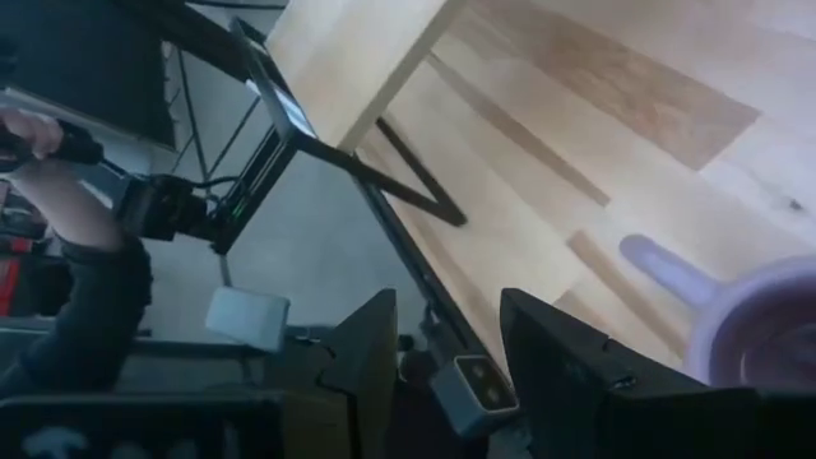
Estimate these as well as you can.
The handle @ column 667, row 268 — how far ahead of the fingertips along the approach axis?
57 mm
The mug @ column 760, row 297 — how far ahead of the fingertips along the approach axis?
32 mm
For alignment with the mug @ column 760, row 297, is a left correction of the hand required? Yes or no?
No
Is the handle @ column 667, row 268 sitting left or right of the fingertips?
Right
